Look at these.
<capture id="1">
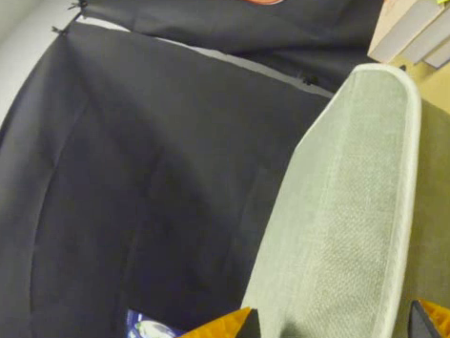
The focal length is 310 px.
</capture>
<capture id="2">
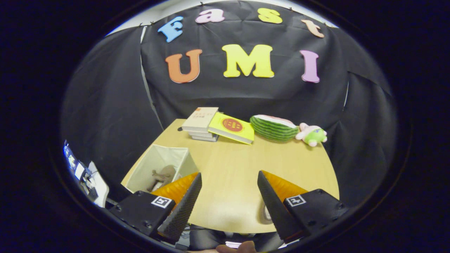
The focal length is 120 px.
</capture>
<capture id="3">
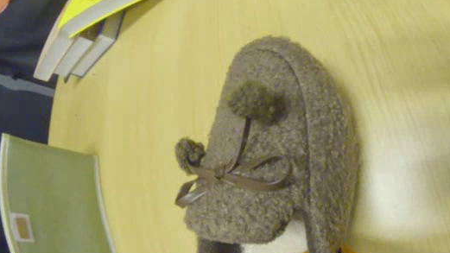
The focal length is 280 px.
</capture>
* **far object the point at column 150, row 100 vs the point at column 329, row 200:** the point at column 150, row 100
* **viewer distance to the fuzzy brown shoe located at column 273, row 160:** 0.141 m
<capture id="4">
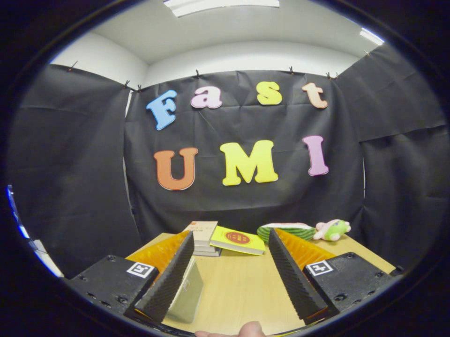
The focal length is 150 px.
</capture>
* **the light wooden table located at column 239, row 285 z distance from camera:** 0.395 m
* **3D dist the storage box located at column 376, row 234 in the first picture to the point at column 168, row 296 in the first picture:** 1.145 m
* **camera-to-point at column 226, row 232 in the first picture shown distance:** 1.095 m
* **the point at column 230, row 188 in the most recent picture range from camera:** 0.996 m
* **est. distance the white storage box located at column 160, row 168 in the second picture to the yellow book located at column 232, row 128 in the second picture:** 0.467 m
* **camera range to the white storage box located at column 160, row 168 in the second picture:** 0.457 m
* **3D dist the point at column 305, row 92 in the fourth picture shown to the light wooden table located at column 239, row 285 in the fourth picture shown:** 1.446 m
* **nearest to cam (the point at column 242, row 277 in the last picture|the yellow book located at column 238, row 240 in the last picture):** the point at column 242, row 277 in the last picture
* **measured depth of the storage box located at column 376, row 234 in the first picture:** 0.137 m
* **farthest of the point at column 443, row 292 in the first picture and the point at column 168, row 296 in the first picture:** the point at column 168, row 296 in the first picture
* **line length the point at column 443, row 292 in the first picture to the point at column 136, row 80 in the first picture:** 1.241 m
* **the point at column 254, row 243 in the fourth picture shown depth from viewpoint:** 0.654 m
